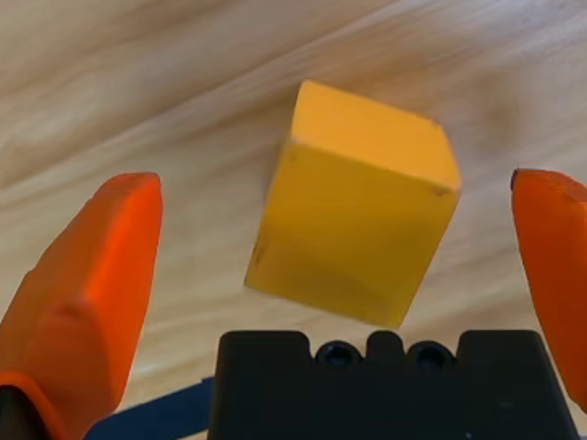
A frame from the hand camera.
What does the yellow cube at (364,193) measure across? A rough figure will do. My estimate is 4 cm.
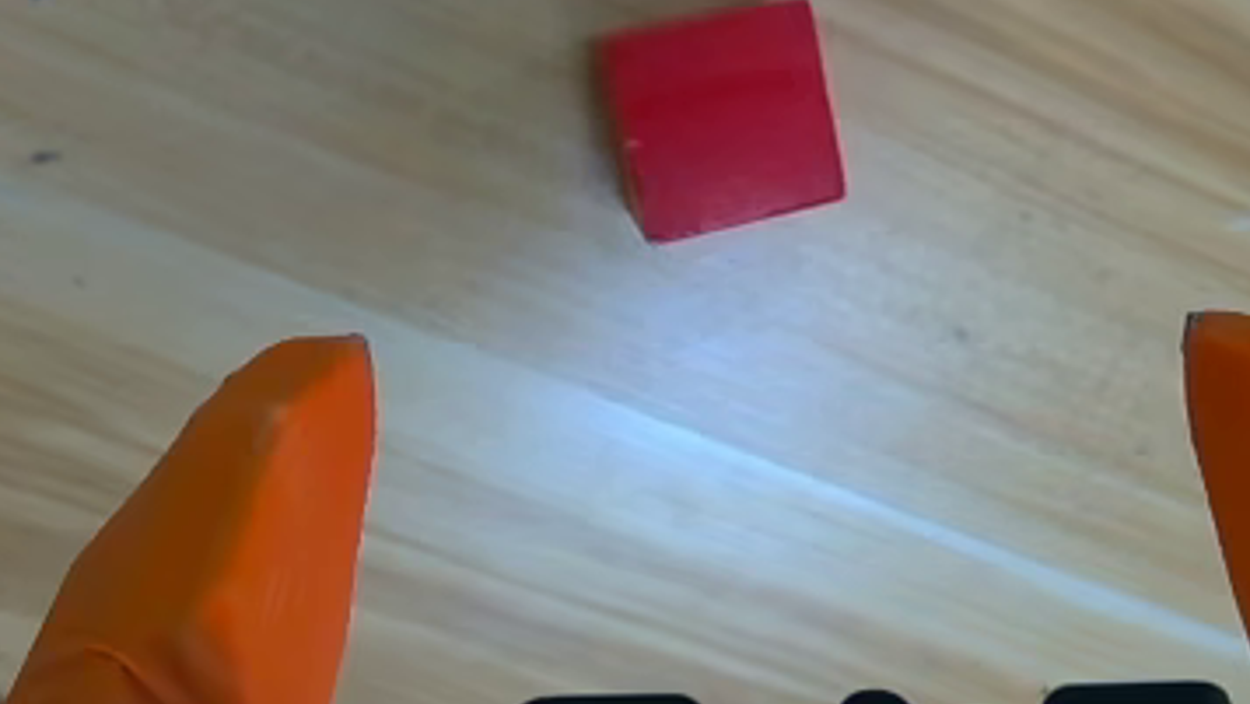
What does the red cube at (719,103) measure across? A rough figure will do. My estimate is 4 cm.
